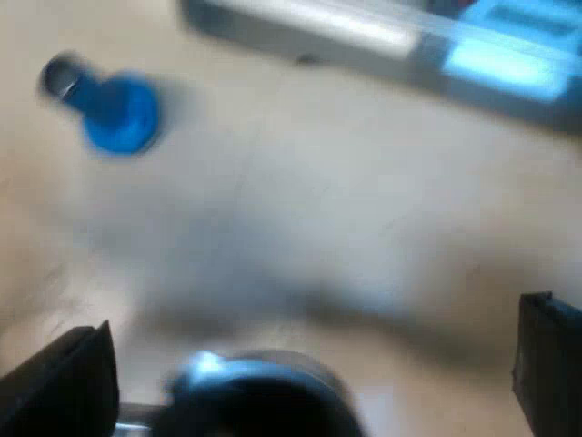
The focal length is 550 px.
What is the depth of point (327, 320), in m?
0.314
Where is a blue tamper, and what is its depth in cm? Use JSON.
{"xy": [114, 109], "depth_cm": 31.6}
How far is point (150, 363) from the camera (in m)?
0.331
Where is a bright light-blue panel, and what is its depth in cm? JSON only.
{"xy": [500, 59], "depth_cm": 25.7}
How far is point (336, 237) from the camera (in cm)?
31.8
